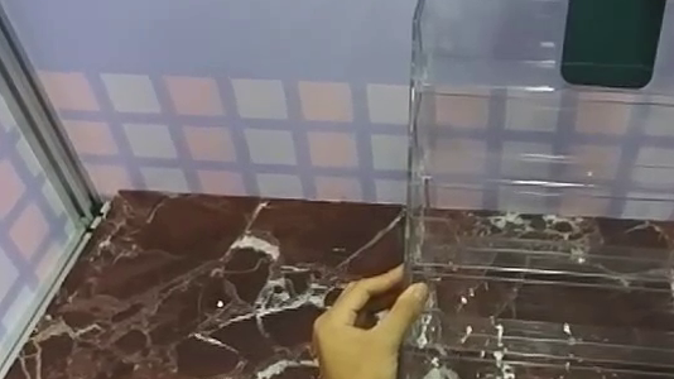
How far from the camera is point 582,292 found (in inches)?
28.19

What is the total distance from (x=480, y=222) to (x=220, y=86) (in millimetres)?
350

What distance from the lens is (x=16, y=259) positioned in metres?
0.84

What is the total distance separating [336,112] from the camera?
781mm

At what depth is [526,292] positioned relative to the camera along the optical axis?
72.4 cm

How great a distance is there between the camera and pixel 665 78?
0.68m

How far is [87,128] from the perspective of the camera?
885 mm

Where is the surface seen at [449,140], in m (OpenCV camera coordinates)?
(0.134, -0.057, 0.778)

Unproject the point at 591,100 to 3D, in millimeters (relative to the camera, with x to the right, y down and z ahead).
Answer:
(277, -97, 702)

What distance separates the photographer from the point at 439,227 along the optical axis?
2.695ft

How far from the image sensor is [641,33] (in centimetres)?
51.2

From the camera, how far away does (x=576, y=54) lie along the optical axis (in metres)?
0.53

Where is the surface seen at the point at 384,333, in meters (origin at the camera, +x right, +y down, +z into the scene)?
(0.040, 0.118, 0.535)
